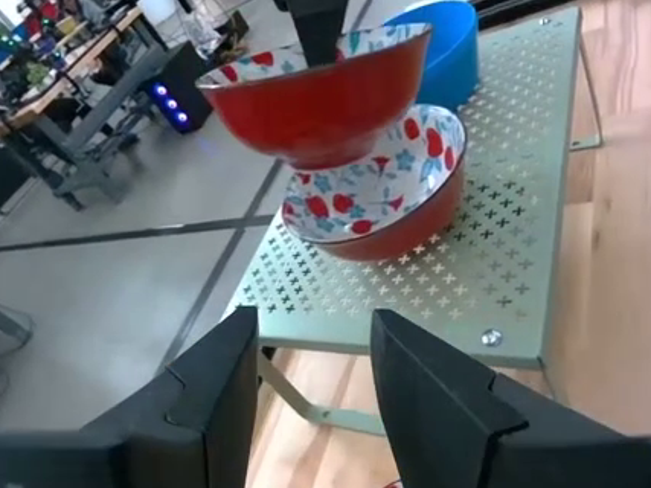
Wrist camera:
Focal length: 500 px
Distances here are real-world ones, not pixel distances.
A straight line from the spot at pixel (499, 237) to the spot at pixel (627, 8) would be 0.496 m long.
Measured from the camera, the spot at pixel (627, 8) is 0.618 m away.
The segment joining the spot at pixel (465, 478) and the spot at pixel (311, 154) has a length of 0.194 m.
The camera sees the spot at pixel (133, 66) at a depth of 3.462 m.
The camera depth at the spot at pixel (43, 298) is 2.914 m.
